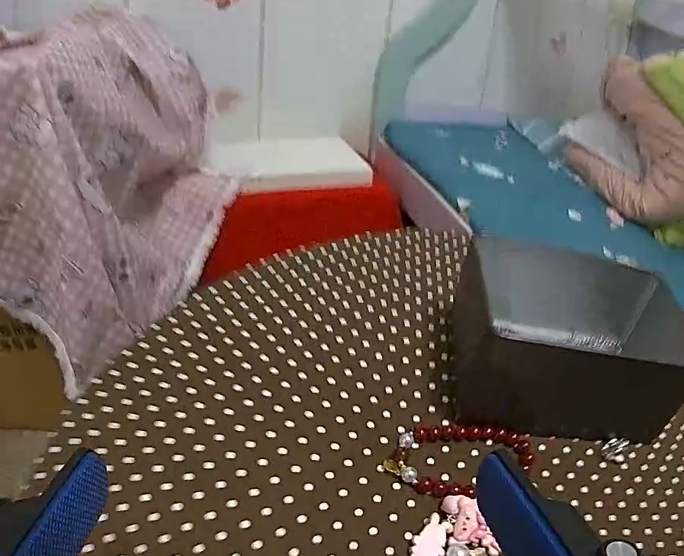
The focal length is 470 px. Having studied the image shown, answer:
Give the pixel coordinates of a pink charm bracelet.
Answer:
[452, 533]

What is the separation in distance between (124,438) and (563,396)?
0.741 ft

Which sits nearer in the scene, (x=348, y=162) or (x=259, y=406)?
(x=259, y=406)

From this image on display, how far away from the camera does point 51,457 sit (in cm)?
18.9

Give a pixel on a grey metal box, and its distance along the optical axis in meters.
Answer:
[566, 327], 0.305 meters

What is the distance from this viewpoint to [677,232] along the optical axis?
3.620 ft

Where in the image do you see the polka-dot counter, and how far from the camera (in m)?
(261, 411), 0.234 m

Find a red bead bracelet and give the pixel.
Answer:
(467, 435)

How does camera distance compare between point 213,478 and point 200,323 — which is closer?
point 213,478

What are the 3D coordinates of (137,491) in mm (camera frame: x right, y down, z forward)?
(-93, 98, 185)

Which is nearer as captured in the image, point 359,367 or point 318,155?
point 359,367

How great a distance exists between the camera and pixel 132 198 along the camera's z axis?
925 millimetres

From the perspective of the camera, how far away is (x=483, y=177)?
1.252m

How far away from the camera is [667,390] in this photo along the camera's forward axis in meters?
0.208

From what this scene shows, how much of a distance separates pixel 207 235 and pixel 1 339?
21.99 inches

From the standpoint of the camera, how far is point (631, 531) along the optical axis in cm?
18.6

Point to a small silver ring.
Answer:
(614, 449)

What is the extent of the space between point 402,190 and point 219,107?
2.006ft

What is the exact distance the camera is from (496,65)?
4.953 feet

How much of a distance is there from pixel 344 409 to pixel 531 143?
158.7cm

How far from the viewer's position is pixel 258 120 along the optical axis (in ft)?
4.637

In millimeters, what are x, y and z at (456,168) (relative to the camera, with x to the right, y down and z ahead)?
(324, -308, 1271)
